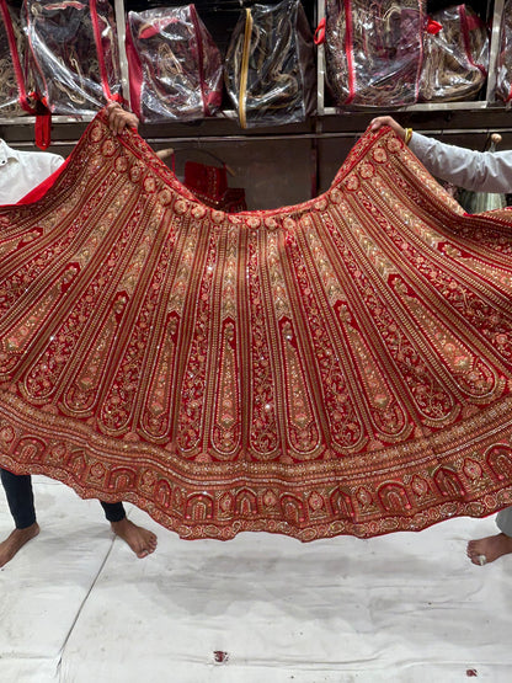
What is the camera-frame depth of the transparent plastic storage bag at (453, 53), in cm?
175.9
